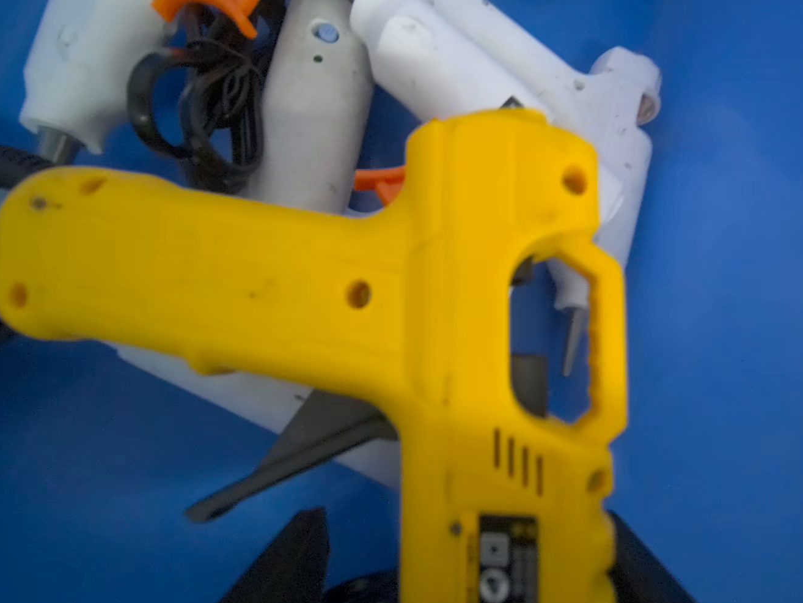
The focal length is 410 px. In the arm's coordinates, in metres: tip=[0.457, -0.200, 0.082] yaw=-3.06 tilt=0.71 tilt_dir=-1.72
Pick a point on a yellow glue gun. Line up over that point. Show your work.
Yellow glue gun: pixel (364, 309)
Spot straight below the gripper: (449, 518)
Offset right in the picture ≈ -0.021 m
Offset up in the picture ≈ 0.040 m
Picture right, in the arm's axes = (cos(yaw), sin(yaw)) = (cos(-3.06), sin(-3.06)) = (-0.997, -0.082)
Picture up, in the arm's axes = (-sin(yaw), cos(yaw)) = (0.082, -0.997)
Move = offset right × picture right + offset up × picture up = -0.021 × (-0.997, -0.082) + 0.040 × (0.082, -0.997) = (0.024, -0.038) m
New position = tip + move = (0.457, -0.200) + (0.024, -0.038) = (0.481, -0.238) m
Distance to move = √(0.024² + (-0.038)²) = 0.045 m
Lined up before the move (within 0.02 m)? 0.045 ≥ 0.02, so no
